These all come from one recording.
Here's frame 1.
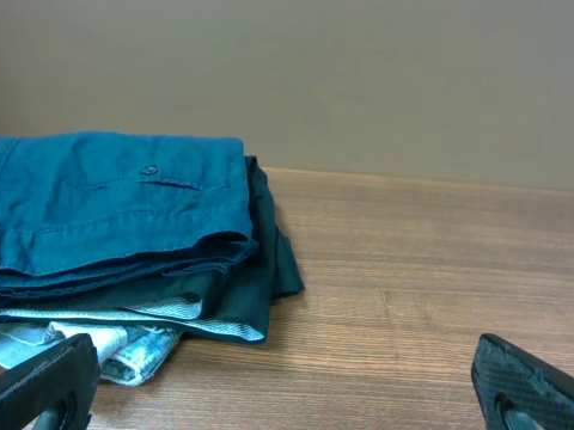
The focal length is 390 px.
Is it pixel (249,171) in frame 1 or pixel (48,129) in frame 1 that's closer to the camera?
pixel (249,171) in frame 1
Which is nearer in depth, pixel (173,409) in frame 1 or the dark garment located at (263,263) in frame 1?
pixel (173,409) in frame 1
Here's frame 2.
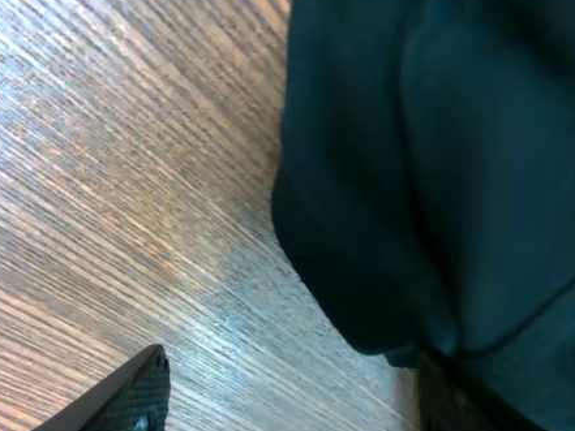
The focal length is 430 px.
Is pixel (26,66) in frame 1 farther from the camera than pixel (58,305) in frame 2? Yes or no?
yes
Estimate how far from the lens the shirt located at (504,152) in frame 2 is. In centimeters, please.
about 9.9 centimeters
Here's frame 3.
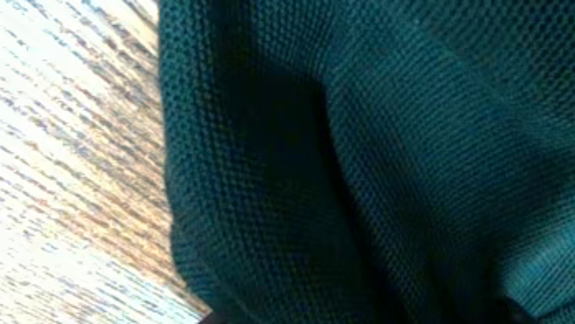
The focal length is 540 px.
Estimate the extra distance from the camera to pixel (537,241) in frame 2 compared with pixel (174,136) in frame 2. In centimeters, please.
about 2.6 centimeters
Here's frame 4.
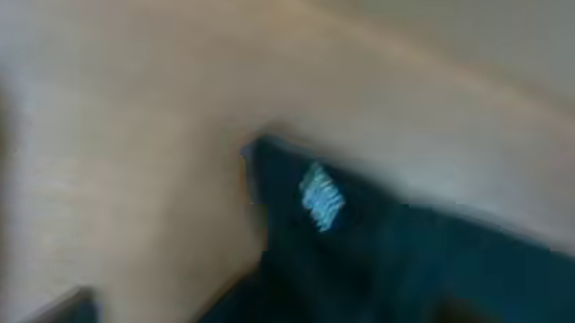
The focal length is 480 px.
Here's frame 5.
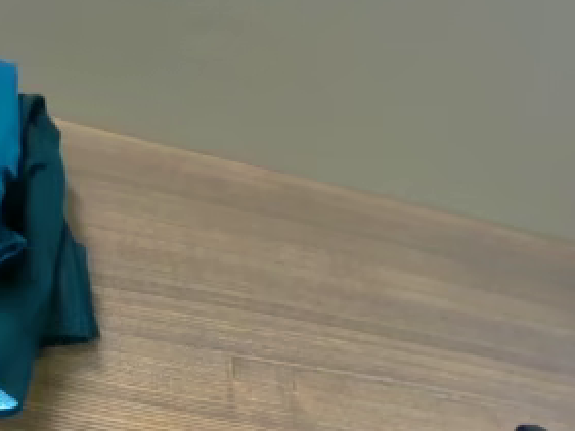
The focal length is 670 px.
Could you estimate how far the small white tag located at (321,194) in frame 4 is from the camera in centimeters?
about 30.8 centimeters
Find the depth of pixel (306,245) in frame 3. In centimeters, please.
about 7.8 centimeters
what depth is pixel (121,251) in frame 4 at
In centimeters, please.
about 25.5 centimeters
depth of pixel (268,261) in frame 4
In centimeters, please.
about 29.1 centimeters
